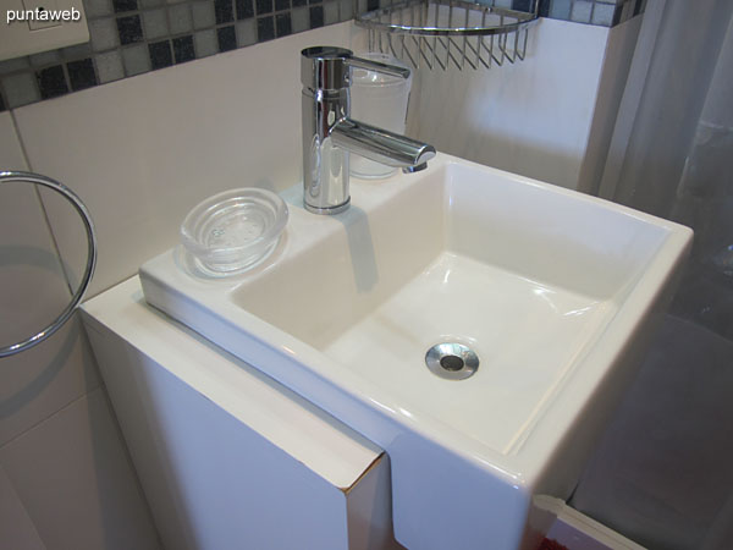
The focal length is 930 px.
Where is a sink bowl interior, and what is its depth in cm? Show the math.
Pixel: (461, 292)
Edges: (241, 307), (640, 274)
Size in pixels = √((640 − 241)² + (307 − 274)²) = 400 px
Actual size ≈ 40.4 cm
Distance = focal length × actual size ÷ size in pixels = 930 × 40.4 ÷ 400 = 93.9 cm
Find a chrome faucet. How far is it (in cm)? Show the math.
Pixel: (343, 130)
Edges: (331, 47), (347, 207)
Size in pixels = √((347 − 331)² + (207 − 47)²) = 161 px
Actual size ≈ 14.6 cm
Distance = focal length × actual size ÷ size in pixels = 930 × 14.6 ÷ 161 = 84.3 cm
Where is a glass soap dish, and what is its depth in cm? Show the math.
Pixel: (233, 230)
Edges: (188, 252), (285, 204)
Size in pixels = √((285 − 188)² + (252 − 204)²) = 108 px
Actual size ≈ 10.0 cm
Distance = focal length × actual size ÷ size in pixels = 930 × 10.0 ÷ 108 = 86.1 cm
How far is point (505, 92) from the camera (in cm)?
107.4
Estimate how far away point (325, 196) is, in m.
0.897
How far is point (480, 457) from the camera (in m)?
0.674
